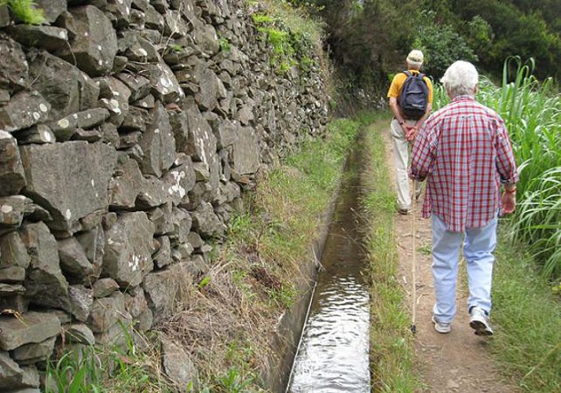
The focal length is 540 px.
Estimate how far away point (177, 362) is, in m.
3.207
